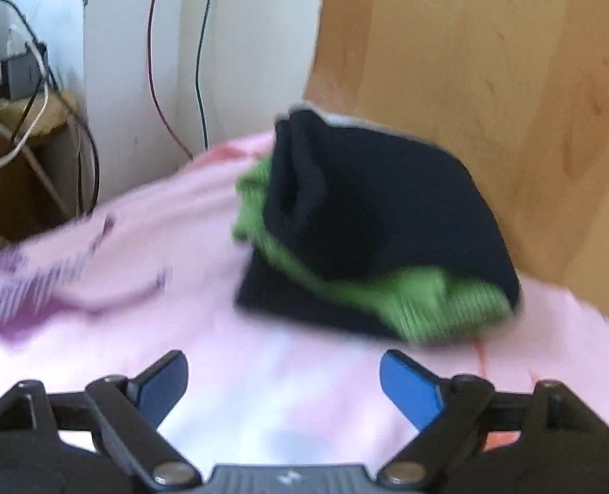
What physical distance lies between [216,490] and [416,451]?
36 millimetres

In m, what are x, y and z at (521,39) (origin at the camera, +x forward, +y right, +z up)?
(0.257, 0.182, 0.175)

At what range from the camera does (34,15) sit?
0.343 m

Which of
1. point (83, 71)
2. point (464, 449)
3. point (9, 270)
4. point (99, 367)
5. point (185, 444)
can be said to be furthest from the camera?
point (83, 71)

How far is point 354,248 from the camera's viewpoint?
0.726ft

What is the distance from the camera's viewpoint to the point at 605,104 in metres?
0.239

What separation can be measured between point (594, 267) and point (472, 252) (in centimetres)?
20.0

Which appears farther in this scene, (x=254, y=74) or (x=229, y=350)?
(x=254, y=74)

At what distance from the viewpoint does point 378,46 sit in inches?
12.96

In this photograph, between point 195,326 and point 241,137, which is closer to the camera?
point 195,326

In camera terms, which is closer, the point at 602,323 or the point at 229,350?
the point at 229,350

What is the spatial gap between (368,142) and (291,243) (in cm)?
11.5

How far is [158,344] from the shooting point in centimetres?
19.4

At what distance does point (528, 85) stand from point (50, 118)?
0.457 meters

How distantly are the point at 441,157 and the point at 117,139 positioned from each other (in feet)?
1.204

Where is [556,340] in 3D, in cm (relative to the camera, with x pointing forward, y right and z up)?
(25.3, 19.8, -7.0)

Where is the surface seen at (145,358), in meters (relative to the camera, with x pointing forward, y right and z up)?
(0.185, -0.082, -0.057)

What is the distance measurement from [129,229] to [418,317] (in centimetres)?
20.4

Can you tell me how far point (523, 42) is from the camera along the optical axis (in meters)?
0.257

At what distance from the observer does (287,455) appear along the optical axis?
0.513ft

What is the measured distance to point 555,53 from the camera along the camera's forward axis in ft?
0.806

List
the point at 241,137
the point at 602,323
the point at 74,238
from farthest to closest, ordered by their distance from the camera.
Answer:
the point at 241,137
the point at 602,323
the point at 74,238

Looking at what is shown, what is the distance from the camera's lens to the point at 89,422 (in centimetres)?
7.7
